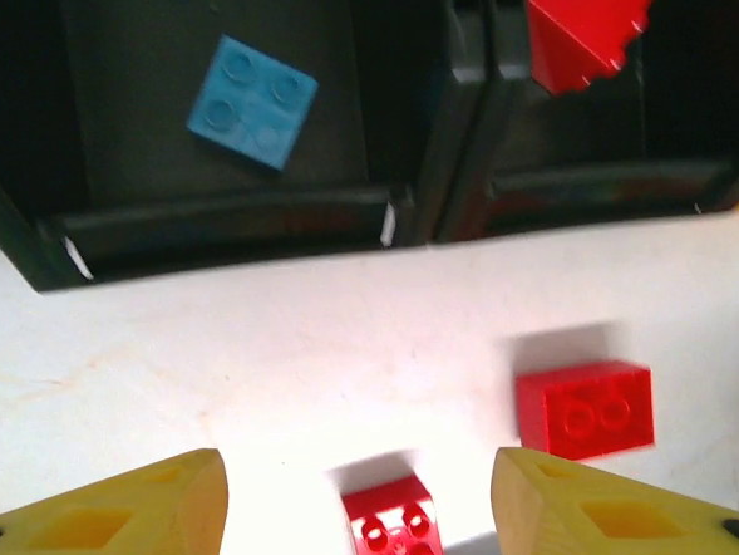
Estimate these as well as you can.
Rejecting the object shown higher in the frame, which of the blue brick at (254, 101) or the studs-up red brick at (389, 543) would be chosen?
the studs-up red brick
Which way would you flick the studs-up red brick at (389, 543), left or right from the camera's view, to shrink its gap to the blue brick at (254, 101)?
left
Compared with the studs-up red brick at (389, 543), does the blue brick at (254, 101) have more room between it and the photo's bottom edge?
yes
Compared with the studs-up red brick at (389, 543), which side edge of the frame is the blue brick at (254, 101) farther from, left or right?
right
